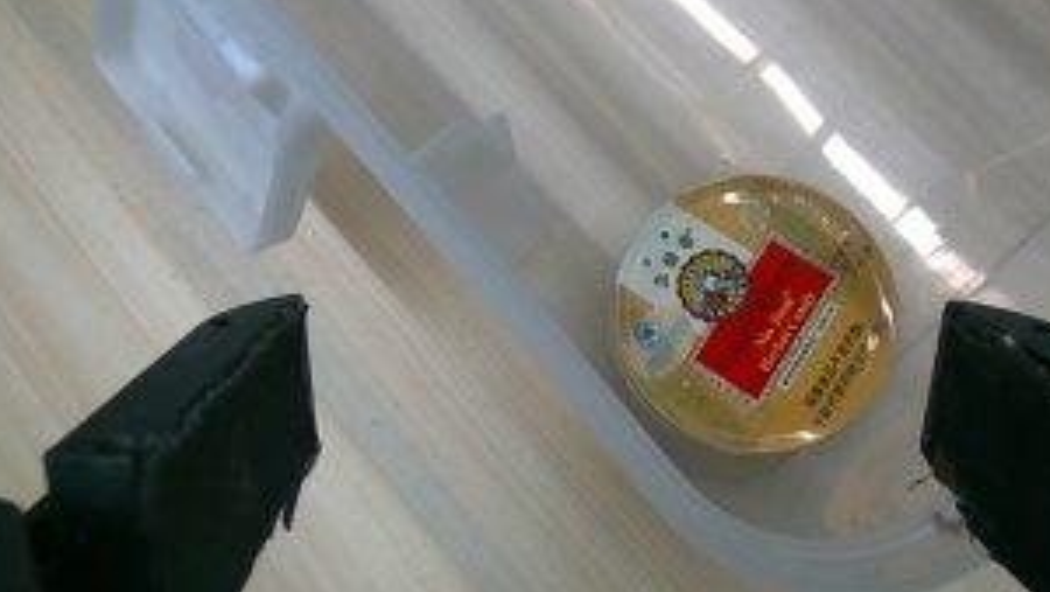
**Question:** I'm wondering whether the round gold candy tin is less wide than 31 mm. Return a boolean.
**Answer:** false

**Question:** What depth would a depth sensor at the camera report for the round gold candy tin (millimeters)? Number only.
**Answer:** 186

